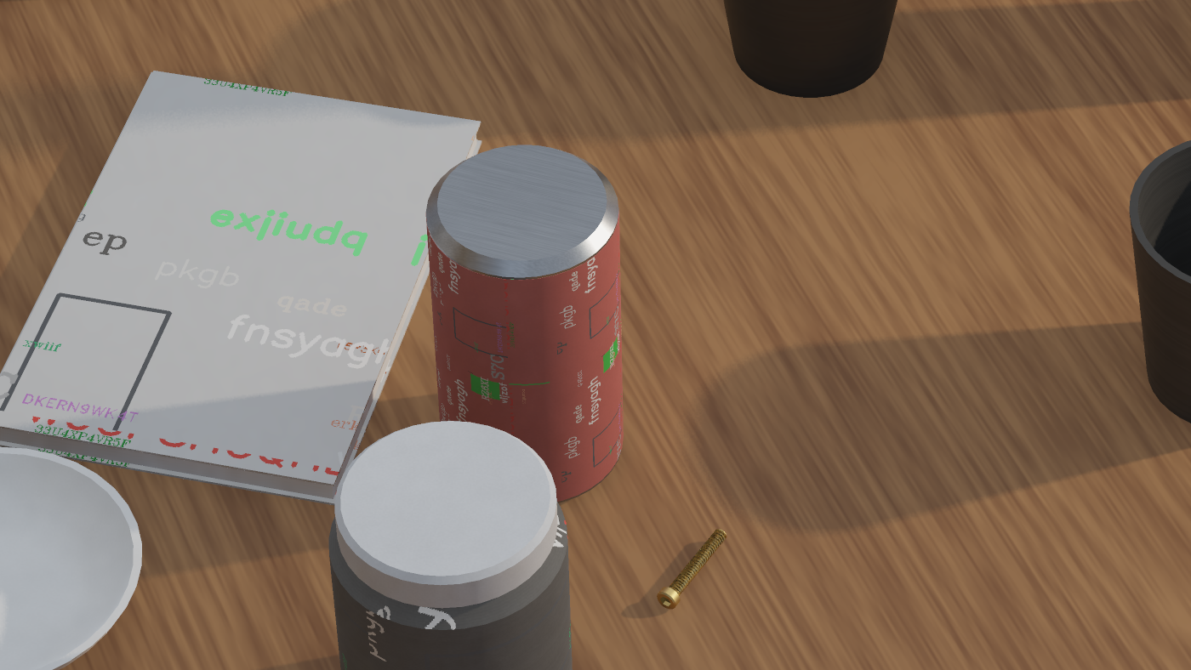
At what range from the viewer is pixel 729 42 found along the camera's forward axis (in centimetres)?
155.6

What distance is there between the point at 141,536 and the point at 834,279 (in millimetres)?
283

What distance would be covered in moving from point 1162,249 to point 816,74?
18.2 centimetres

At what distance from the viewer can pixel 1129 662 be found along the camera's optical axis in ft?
4.339

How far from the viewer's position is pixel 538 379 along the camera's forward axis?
1.328 metres

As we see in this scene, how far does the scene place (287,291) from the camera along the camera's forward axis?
1443mm

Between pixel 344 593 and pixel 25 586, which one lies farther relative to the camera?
pixel 25 586

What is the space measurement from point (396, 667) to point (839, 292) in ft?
0.964

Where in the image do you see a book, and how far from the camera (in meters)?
(233, 287), 1.445 meters

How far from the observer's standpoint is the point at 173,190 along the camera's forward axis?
1.483m

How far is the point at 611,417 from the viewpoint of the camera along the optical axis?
1366 millimetres

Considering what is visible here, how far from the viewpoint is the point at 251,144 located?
1501 mm

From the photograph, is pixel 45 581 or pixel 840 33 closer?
pixel 45 581

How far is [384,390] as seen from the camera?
142.1 centimetres

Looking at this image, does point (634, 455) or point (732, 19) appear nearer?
point (634, 455)

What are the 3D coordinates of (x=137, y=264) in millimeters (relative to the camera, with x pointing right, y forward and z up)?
(-173, 1455, 27)

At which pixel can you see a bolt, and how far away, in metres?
[690, 570], 1.348 metres

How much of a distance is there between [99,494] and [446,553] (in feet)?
0.629

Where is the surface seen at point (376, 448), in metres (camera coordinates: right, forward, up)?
(-0.071, 1.246, -0.037)
